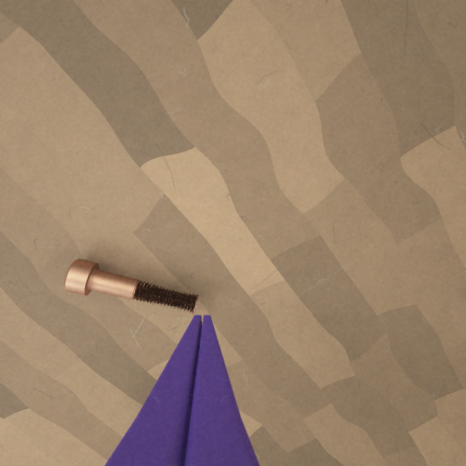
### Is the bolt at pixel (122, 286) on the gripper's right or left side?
left

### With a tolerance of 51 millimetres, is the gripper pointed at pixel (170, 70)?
no

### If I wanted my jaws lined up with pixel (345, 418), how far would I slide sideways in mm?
100 right

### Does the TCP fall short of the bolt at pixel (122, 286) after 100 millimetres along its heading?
no

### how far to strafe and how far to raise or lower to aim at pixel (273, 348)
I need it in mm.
40 right; 67 down

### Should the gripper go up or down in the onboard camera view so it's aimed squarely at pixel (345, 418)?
down

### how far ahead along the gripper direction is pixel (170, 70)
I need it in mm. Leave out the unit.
59

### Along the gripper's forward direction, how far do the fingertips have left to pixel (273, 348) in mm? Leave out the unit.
58

